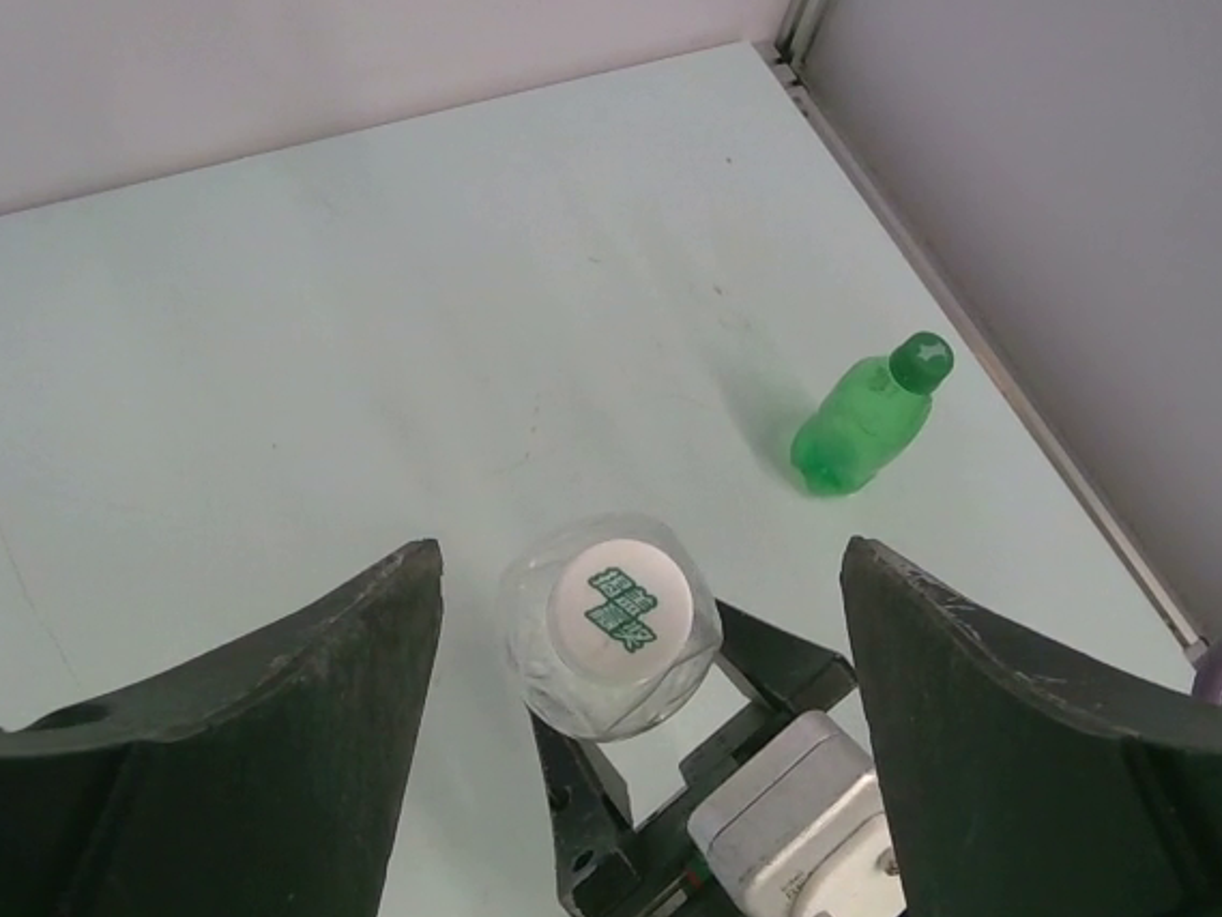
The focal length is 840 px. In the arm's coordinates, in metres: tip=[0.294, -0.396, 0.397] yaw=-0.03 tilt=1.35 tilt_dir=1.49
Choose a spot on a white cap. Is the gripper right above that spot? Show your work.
White cap: at (623, 598)
Where the gripper would land: (620, 602)
Gap right in the picture: about 0.001 m
Gap up in the picture: about 0.001 m
Picture right, in the arm's axes = (cos(yaw), sin(yaw)) = (cos(-0.03), sin(-0.03)) = (1.000, -0.030)
Picture up, in the arm's axes = (-sin(yaw), cos(yaw)) = (0.030, 1.000)
Move = gap right * picture right + gap up * picture up = 0.001 * (1.000, -0.030) + 0.001 * (0.030, 1.000) = (0.001, 0.001) m
Goal = tip + move = (0.294, -0.396) + (0.001, 0.001) = (0.295, -0.395) m
Length of the move = sqrt(0.001^2 + 0.001^2) = 0.001 m
Lined up (within 0.02 m)? 0.001 < 0.02, so yes
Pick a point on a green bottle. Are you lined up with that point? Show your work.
Green bottle: at (875, 411)
Where the gripper would land: (620, 602)
Gap right in the picture: about 0.196 m
Gap up in the picture: about 0.206 m
Picture right, in the arm's axes = (cos(yaw), sin(yaw)) = (cos(-0.03), sin(-0.03)) = (1.000, -0.030)
Picture up, in the arm's axes = (-sin(yaw), cos(yaw)) = (0.030, 1.000)
Move = gap right * picture right + gap up * picture up = 0.196 * (1.000, -0.030) + 0.206 * (0.030, 1.000) = (0.202, 0.200) m
Goal = tip + move = (0.294, -0.396) + (0.202, 0.200) = (0.496, -0.196) m
Length of the move = sqrt(0.202^2 + 0.200^2) = 0.284 m
Lined up (within 0.02 m)? 0.284 >= 0.02, so no
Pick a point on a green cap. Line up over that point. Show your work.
Green cap: at (924, 361)
Where the gripper would land: (620, 602)
Gap right in the picture: about 0.200 m
Gap up in the picture: about 0.206 m
Picture right, in the arm's axes = (cos(yaw), sin(yaw)) = (cos(-0.03), sin(-0.03)) = (1.000, -0.030)
Picture up, in the arm's axes = (-sin(yaw), cos(yaw)) = (0.030, 1.000)
Move = gap right * picture right + gap up * picture up = 0.200 * (1.000, -0.030) + 0.206 * (0.030, 1.000) = (0.206, 0.200) m
Goal = tip + move = (0.294, -0.396) + (0.206, 0.200) = (0.500, -0.196) m
Length of the move = sqrt(0.206^2 + 0.200^2) = 0.287 m
Already lined up (within 0.02 m)? 0.287 >= 0.02, so no
